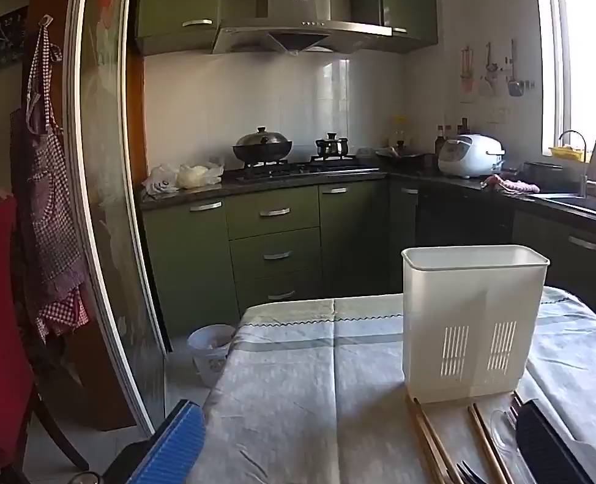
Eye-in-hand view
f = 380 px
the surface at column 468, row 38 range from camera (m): 1.860
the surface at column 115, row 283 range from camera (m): 1.045
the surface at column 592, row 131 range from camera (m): 1.323
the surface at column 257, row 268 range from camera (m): 1.883
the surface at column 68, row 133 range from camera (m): 0.714
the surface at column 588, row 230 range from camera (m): 0.854
